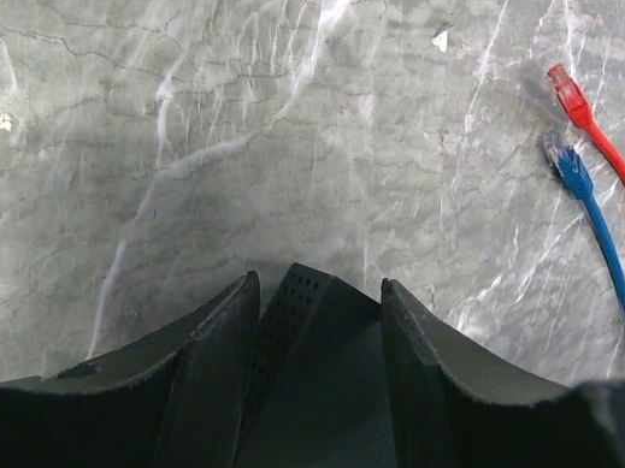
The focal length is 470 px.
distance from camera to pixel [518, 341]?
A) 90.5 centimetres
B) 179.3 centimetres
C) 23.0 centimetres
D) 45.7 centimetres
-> C)
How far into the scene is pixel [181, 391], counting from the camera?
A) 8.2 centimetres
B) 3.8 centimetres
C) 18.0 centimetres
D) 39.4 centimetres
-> A)
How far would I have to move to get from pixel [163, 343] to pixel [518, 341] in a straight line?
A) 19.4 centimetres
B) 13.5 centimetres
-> A)
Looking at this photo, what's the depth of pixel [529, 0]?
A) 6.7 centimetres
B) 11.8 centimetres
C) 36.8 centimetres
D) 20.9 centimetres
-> D)
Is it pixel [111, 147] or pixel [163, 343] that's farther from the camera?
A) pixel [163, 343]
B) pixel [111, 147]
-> B)
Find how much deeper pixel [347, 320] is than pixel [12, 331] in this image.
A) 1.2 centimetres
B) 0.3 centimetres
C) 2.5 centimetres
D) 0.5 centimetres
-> C)
